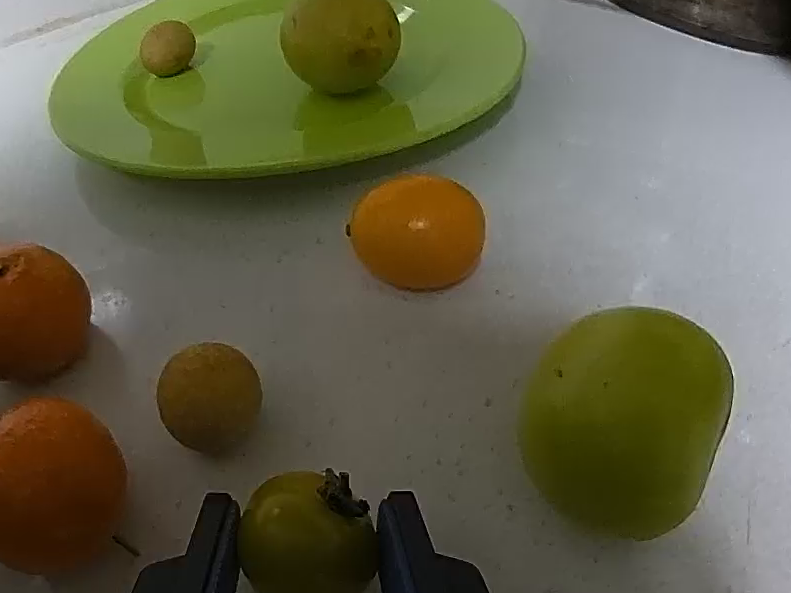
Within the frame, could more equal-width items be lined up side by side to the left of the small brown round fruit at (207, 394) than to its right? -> no
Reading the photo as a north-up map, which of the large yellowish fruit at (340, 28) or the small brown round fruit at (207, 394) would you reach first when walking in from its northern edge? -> the large yellowish fruit
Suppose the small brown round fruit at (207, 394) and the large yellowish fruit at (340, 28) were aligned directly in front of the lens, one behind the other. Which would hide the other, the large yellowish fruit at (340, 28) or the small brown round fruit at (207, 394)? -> the small brown round fruit
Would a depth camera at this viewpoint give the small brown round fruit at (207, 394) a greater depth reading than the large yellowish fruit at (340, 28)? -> no
